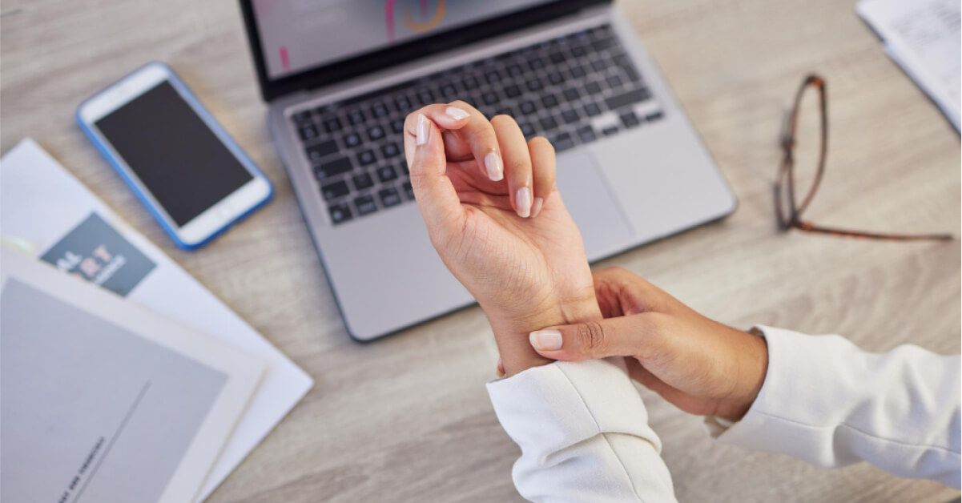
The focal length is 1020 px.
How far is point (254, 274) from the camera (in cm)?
71.1
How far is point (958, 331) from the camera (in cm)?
73.5
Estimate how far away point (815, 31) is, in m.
0.842
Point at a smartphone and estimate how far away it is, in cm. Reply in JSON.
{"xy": [173, 154], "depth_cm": 72.1}
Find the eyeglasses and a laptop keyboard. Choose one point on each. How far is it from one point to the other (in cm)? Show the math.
Eyeglasses: at (788, 175), depth ≈ 77.7 cm
Laptop keyboard: at (496, 86), depth ≈ 77.2 cm
Gap in the image plane ≈ 23.3 cm
Depth gap = 77.7 − 77.2 = 0.5 cm
Total distance = √(gap in the image plane² + depth gap²) = √(23.3² + 0.5²) = 23.3 cm
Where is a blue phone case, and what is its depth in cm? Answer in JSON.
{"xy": [211, 125], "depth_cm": 73.6}
